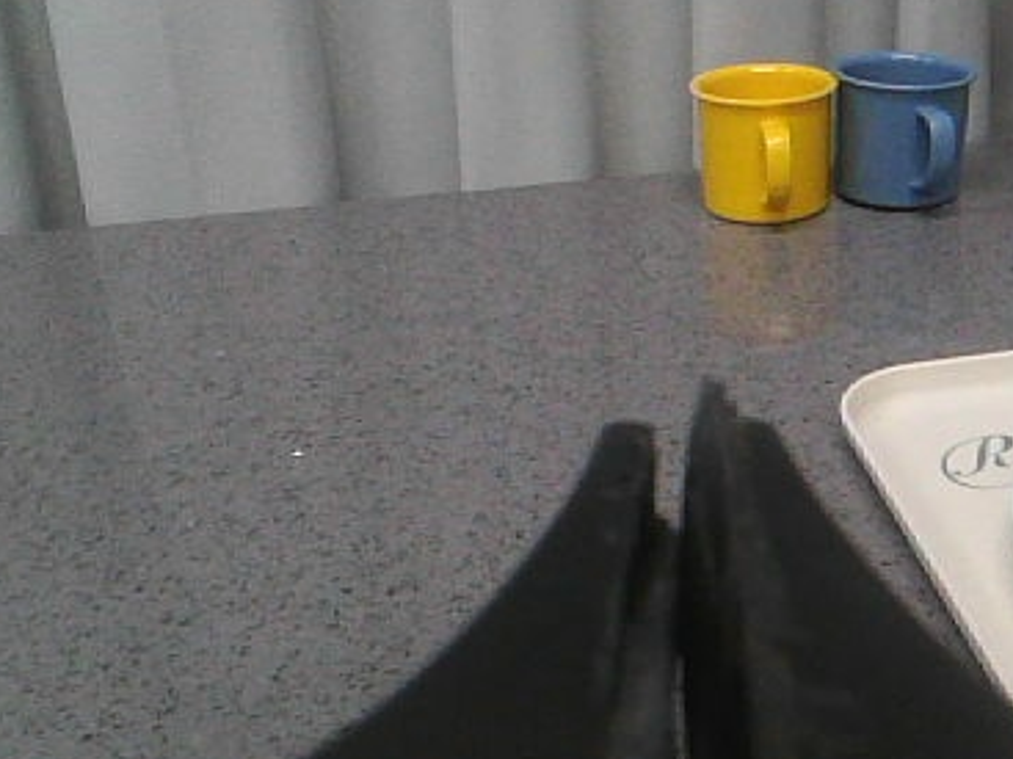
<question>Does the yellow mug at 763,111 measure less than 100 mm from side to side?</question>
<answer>Yes</answer>
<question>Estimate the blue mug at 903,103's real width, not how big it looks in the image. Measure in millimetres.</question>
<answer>Best guess: 66 mm.</answer>
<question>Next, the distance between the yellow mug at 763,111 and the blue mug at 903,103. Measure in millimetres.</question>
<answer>Somewhere around 73 mm.</answer>
